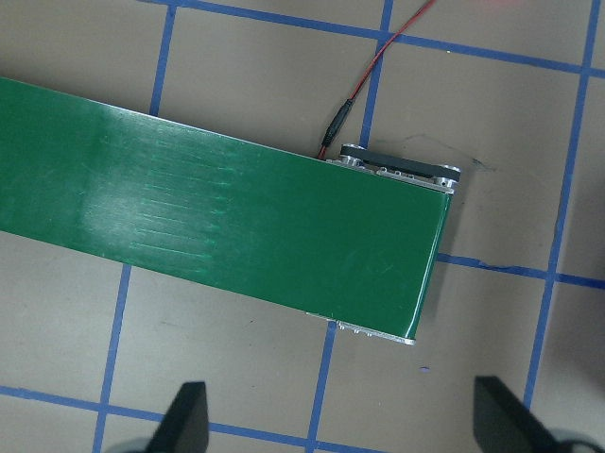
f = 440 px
distance from camera to point [560, 137] (mm) ... 503
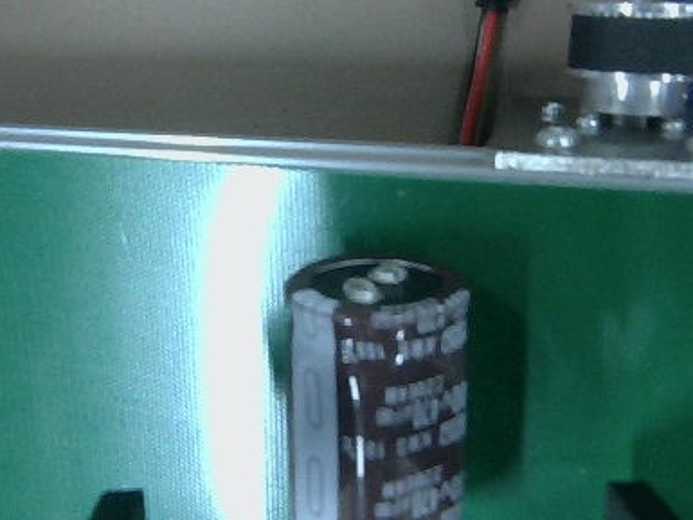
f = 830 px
distance from camera to point [600, 92] (mm) ... 159
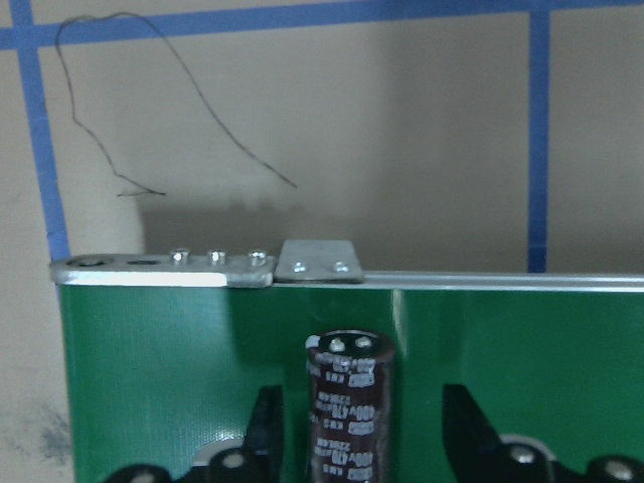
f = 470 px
distance from camera to point [344, 424] (mm) ... 166
